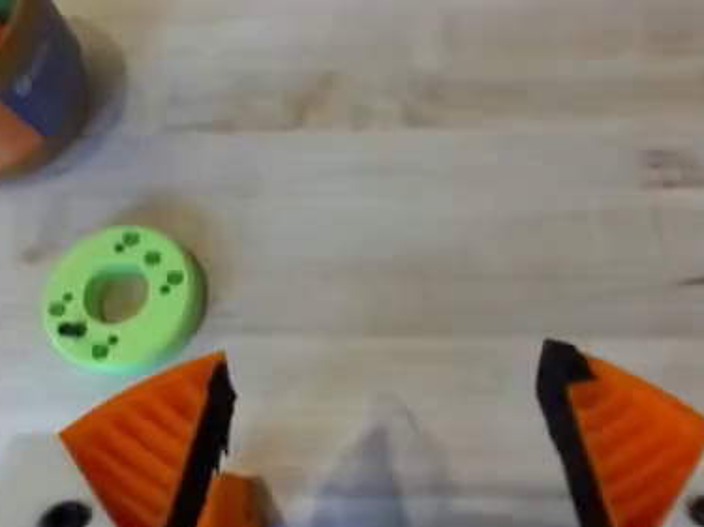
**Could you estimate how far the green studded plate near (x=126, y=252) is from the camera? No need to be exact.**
40 centimeters

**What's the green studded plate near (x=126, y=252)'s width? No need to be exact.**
9 centimeters

